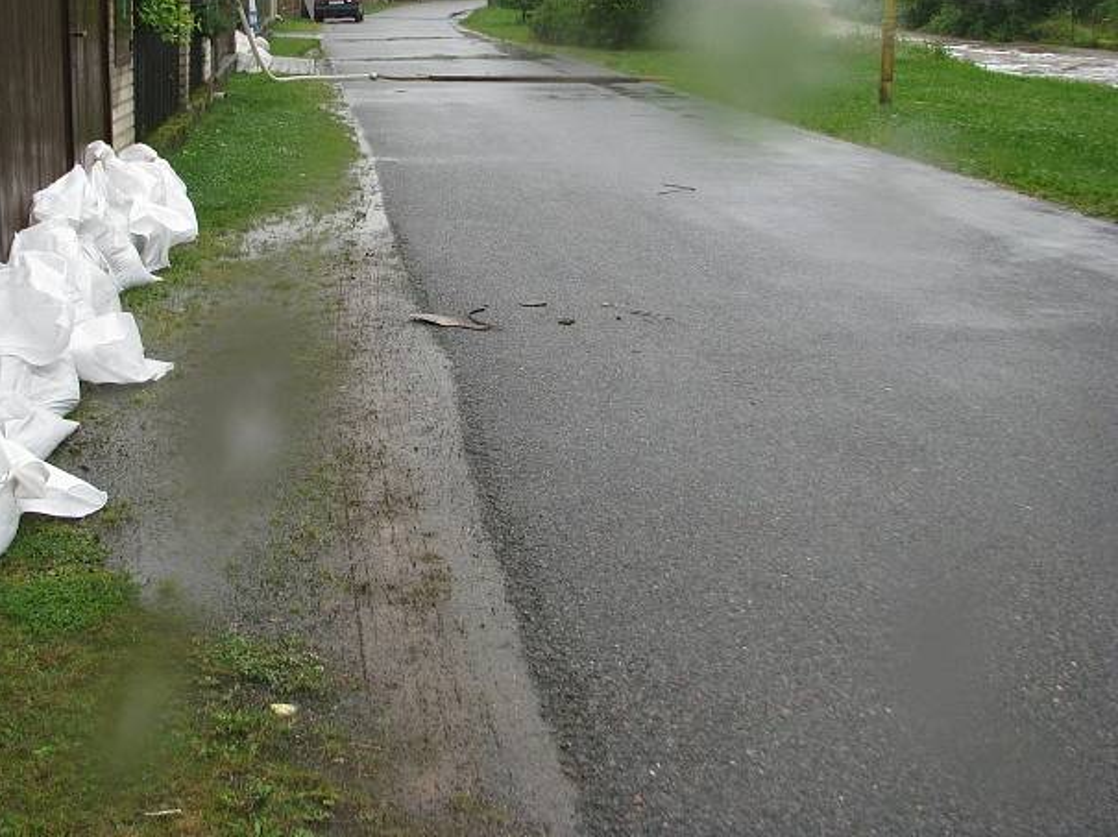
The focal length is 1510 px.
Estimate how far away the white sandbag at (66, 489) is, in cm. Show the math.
Opposite edges: (15, 483), (107, 499)
Actual size ~ 30.3 cm
Apparent size = sqrt((107 - 15)**2 + (499 - 483)**2) = 93 px
Depth = focal length * actual size / apparent size = 1510 * 30.3 / 93 = 492.0 cm
